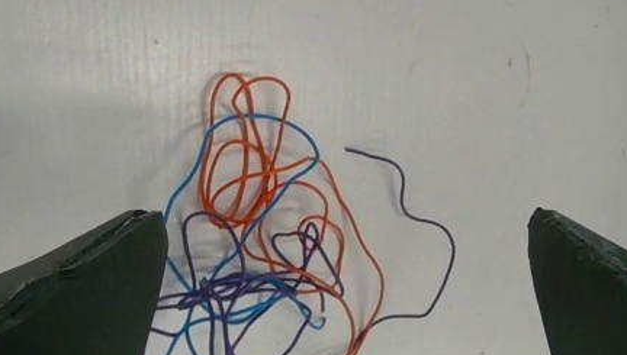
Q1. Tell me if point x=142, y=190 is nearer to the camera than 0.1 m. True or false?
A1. False

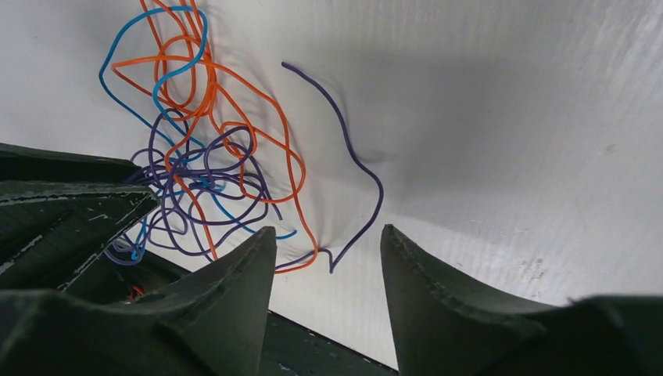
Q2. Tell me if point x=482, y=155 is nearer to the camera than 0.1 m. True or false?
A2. False

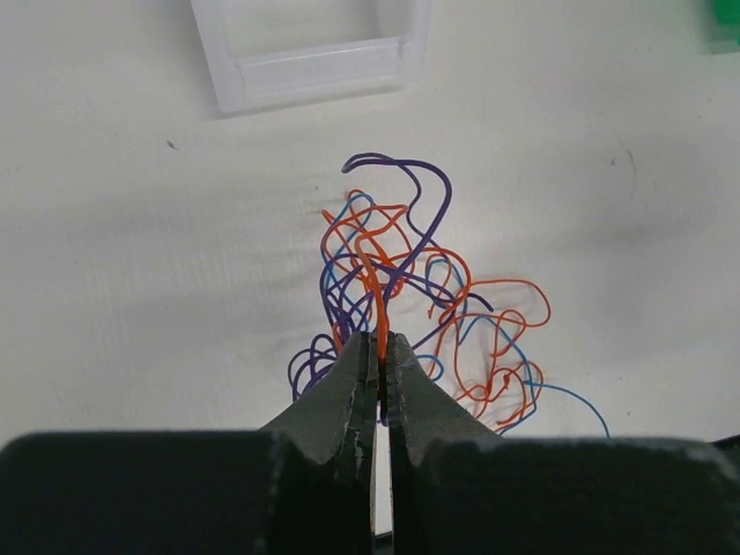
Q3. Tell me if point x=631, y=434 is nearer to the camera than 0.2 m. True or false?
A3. False

